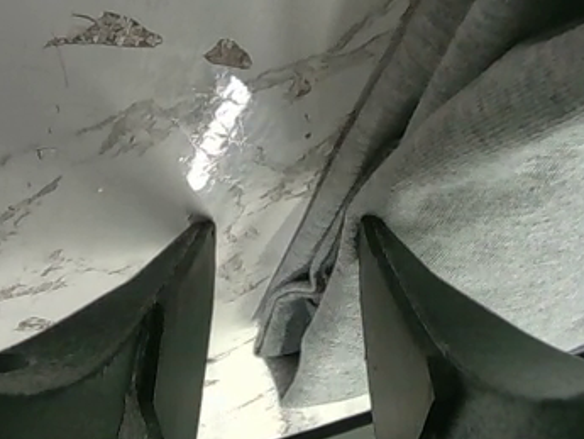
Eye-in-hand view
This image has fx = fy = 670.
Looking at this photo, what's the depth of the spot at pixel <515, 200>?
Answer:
The spot at pixel <515, 200> sits about 139 mm away.
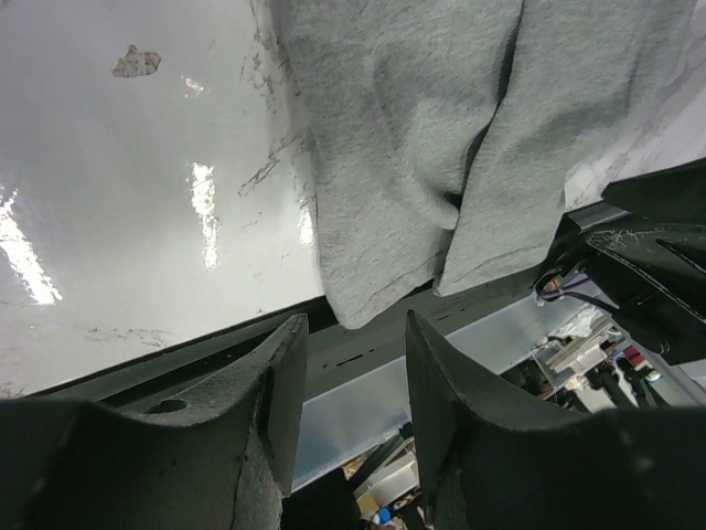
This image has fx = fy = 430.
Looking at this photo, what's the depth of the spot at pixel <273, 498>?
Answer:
The spot at pixel <273, 498> sits about 87 mm away.
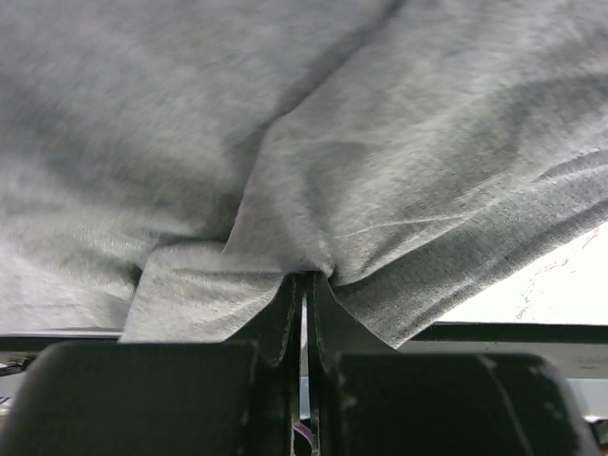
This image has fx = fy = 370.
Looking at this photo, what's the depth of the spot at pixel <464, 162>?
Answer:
The spot at pixel <464, 162> sits about 121 mm away.
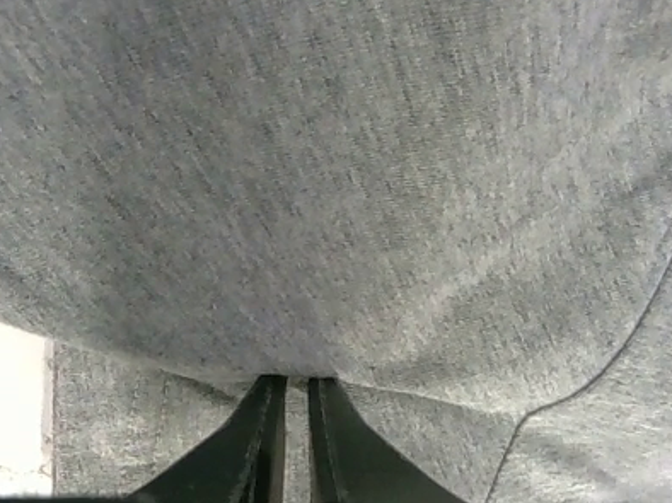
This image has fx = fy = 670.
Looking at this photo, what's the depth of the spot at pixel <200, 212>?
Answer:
The spot at pixel <200, 212> sits about 106 mm away.
